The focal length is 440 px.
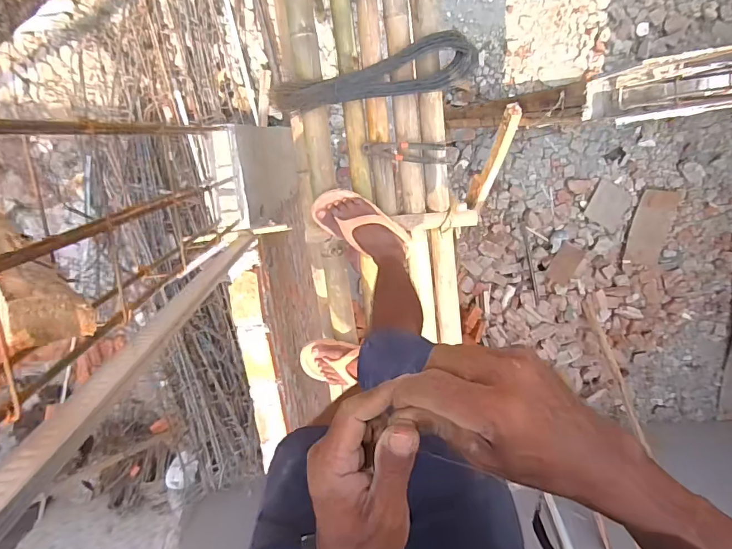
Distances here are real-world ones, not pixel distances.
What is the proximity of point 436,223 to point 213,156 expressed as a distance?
1.864 ft

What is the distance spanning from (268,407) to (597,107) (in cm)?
119.0

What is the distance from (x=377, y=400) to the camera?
0.301 metres

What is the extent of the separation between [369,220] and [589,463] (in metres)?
0.774

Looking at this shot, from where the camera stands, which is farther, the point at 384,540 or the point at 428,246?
the point at 428,246

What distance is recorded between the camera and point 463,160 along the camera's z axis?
9.268 ft

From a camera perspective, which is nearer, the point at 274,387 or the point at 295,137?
the point at 295,137

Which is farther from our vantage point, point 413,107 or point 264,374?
point 264,374

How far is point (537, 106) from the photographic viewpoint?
140.7 cm

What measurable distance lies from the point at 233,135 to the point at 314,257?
0.362m

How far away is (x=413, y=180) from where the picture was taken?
1027mm

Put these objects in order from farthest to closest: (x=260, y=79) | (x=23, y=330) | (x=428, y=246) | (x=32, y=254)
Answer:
(x=260, y=79)
(x=428, y=246)
(x=32, y=254)
(x=23, y=330)

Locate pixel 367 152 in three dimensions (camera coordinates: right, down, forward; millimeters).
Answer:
(4, -284, 992)

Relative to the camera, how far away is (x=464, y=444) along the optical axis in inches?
11.31

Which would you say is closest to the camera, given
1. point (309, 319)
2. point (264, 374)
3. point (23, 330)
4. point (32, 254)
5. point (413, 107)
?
point (23, 330)

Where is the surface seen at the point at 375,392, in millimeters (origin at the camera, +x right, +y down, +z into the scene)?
(7, 77, 301)

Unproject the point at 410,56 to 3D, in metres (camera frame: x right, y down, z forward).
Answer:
(0.098, -0.473, 0.913)

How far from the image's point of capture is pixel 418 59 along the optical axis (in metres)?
0.949

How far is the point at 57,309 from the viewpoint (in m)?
0.355

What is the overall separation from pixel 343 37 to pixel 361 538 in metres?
0.913

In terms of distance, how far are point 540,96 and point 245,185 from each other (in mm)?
991

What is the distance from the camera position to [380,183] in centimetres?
102.7

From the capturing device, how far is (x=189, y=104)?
2.558 metres
